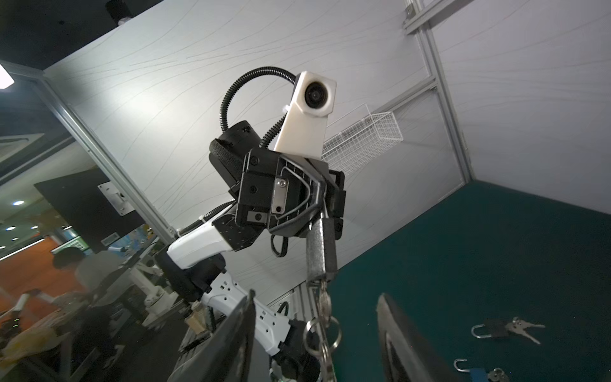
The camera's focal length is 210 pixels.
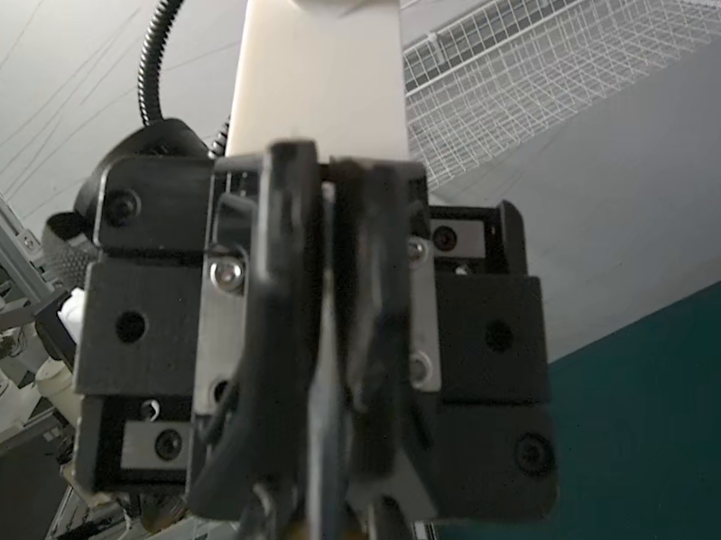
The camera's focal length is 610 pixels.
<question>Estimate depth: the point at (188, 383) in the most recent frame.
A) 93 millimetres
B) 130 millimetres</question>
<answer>B</answer>
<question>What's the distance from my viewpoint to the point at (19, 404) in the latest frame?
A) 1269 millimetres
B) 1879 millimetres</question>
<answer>A</answer>
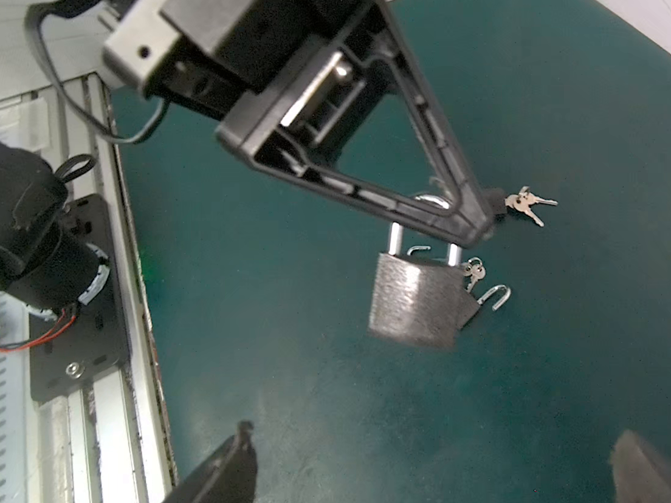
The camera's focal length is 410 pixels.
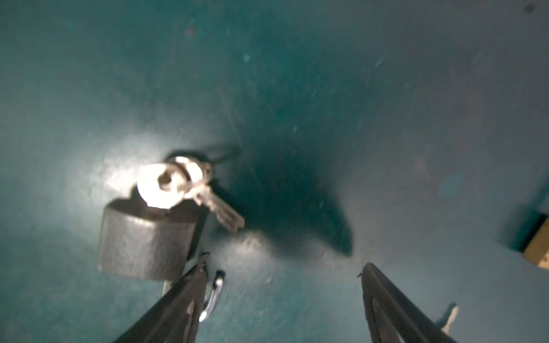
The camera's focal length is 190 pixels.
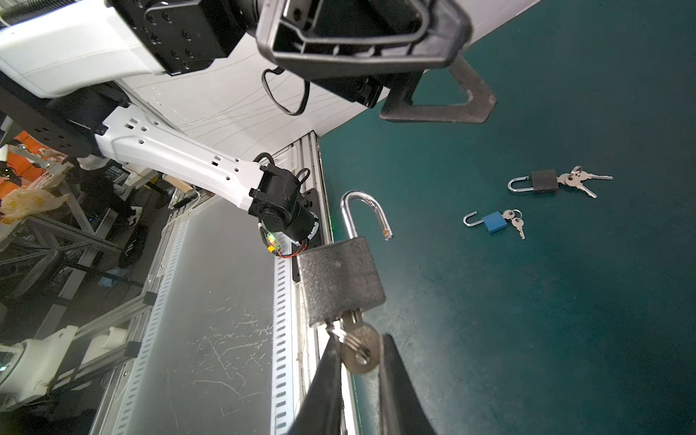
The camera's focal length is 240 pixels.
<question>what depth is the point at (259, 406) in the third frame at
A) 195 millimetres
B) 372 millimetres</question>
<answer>B</answer>
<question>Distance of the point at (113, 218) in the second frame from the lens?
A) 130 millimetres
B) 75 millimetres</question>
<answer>A</answer>
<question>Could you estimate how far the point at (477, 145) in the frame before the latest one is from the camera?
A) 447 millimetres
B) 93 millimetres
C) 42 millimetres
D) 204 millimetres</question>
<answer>B</answer>
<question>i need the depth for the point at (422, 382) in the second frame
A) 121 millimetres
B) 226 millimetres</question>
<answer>A</answer>
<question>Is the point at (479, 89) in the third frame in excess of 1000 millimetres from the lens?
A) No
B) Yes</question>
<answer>A</answer>
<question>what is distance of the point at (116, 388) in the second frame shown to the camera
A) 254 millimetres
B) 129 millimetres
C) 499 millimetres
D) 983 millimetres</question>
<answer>B</answer>
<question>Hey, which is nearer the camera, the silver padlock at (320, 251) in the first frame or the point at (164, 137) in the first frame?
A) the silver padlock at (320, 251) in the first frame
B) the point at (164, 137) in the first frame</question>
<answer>A</answer>
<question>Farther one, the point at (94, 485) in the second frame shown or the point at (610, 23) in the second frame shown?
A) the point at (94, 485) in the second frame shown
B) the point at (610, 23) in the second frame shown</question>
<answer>B</answer>
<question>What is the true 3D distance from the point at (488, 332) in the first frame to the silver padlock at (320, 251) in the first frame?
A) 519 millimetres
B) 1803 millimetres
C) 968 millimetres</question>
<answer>A</answer>
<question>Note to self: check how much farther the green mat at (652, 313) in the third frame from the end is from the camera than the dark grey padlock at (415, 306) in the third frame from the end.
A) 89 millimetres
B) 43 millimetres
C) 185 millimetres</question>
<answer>C</answer>
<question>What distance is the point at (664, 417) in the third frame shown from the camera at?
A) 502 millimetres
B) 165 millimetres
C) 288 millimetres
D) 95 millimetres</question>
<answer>C</answer>
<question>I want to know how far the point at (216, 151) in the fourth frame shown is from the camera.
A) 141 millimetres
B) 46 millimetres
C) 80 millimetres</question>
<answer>C</answer>
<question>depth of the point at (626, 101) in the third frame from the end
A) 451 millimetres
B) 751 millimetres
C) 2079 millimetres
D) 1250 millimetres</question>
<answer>A</answer>
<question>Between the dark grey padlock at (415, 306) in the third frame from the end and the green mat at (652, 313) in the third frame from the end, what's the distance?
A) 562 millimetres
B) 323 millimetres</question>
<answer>B</answer>
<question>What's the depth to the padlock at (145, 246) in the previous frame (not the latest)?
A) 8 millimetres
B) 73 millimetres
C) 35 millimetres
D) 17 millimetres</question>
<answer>B</answer>
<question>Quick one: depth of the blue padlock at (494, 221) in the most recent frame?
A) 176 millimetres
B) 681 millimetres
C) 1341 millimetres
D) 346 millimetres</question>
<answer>D</answer>
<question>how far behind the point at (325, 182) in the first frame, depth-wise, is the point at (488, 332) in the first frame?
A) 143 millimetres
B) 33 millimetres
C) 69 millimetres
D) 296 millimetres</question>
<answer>D</answer>
